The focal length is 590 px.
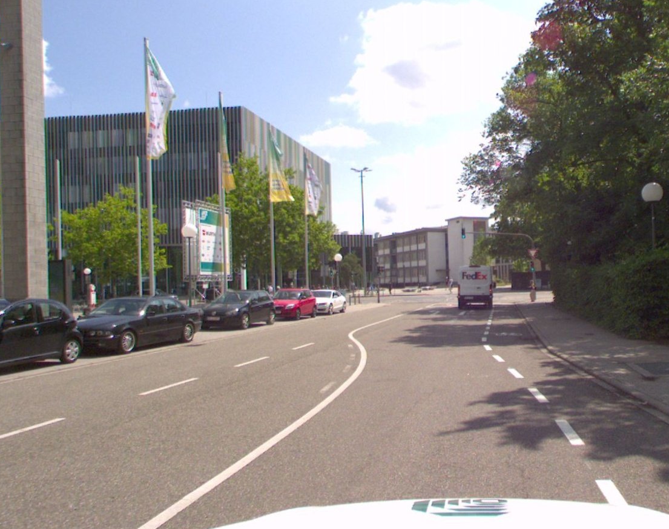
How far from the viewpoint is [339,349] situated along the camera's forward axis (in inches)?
559

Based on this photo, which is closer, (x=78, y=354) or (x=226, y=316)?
(x=78, y=354)

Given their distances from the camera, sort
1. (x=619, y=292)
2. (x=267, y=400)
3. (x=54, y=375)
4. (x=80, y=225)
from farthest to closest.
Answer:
(x=80, y=225) > (x=619, y=292) > (x=54, y=375) > (x=267, y=400)

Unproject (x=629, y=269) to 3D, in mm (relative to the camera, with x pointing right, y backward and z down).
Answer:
(7240, -13221, 121)

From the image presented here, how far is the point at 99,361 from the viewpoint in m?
14.6

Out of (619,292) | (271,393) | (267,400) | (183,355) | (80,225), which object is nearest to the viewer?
(267,400)

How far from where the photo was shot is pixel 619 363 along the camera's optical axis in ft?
31.1

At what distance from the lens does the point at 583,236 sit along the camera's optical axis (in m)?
19.5

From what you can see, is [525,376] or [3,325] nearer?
[525,376]

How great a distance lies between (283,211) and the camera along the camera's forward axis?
157ft

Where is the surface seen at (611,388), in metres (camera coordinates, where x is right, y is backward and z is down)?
(3.86, -7.53, 1.70)

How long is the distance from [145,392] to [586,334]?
1118 cm

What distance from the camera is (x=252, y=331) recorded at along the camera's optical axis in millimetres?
22519

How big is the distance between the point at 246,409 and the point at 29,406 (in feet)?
10.7

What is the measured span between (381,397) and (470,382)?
1565 millimetres

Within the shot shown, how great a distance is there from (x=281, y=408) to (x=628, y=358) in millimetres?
6421

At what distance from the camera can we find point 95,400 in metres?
8.87

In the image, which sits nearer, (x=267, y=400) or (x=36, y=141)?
(x=267, y=400)

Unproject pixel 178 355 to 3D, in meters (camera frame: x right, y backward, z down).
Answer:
(-3.55, -15.21, 2.18)

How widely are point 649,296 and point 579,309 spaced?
34.6ft

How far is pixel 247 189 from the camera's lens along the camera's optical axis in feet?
166

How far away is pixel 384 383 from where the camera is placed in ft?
29.5

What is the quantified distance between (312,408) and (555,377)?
4026 millimetres
